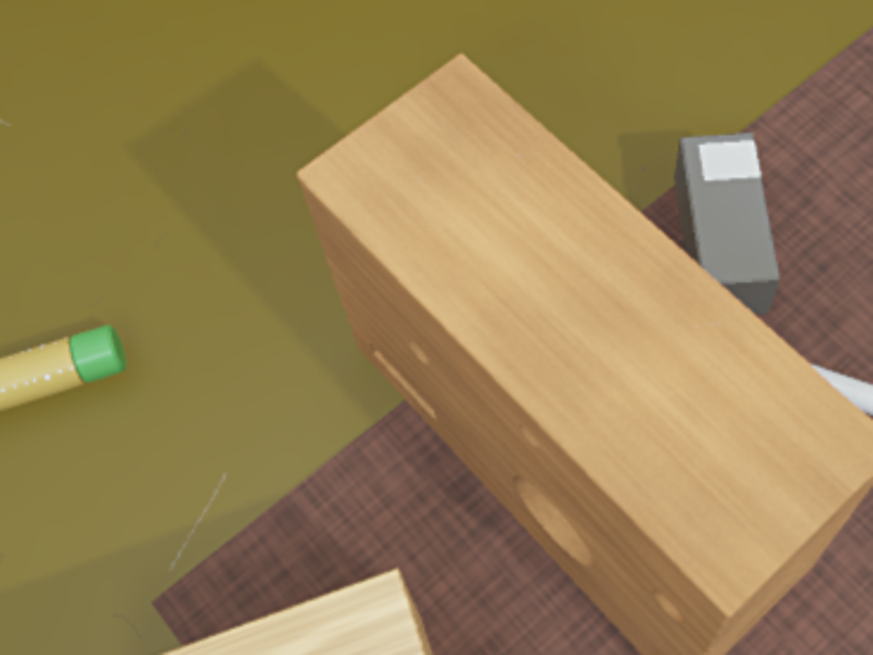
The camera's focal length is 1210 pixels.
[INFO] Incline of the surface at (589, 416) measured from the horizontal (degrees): 0
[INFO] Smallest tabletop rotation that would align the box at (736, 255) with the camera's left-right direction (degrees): 88
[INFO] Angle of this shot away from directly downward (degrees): 26
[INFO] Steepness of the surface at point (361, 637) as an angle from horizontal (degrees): 0
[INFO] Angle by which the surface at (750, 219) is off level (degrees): 0
